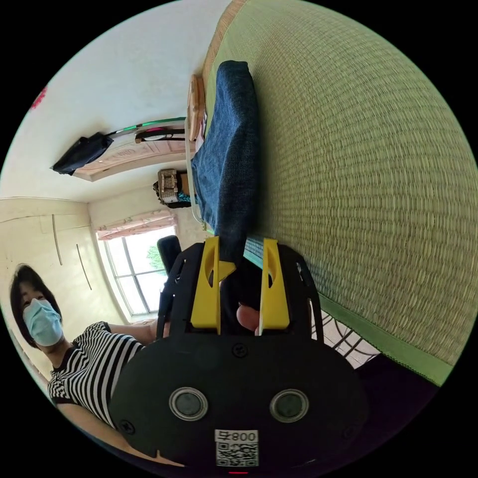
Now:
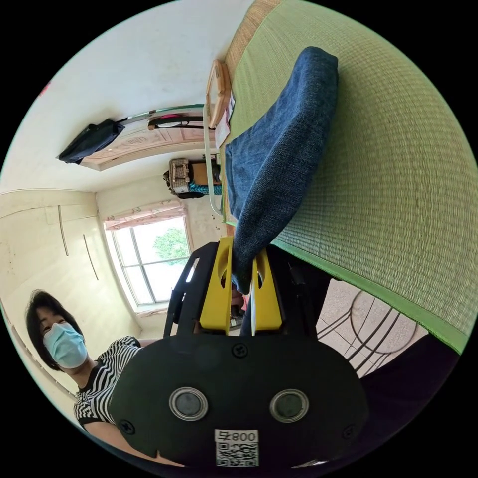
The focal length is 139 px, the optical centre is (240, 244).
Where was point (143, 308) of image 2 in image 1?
[137, 319]
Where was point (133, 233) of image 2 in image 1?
[125, 243]
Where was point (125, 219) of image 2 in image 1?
[117, 229]
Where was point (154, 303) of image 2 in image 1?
[147, 313]
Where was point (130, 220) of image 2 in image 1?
[122, 230]
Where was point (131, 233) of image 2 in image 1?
[123, 243]
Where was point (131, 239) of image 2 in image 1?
[123, 249]
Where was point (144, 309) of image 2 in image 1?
[138, 320]
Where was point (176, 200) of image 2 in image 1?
[166, 210]
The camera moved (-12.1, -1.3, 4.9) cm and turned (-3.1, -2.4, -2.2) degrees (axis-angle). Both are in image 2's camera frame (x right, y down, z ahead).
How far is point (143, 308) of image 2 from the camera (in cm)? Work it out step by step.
Match in image 1: (137, 319)
Lens distortion: too large to triangulate
Depth by eye ~ 423.7 cm
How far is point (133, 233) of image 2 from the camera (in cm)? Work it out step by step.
Match in image 1: (125, 243)
Lens distortion: too large to triangulate
Depth by eye ~ 367.1 cm
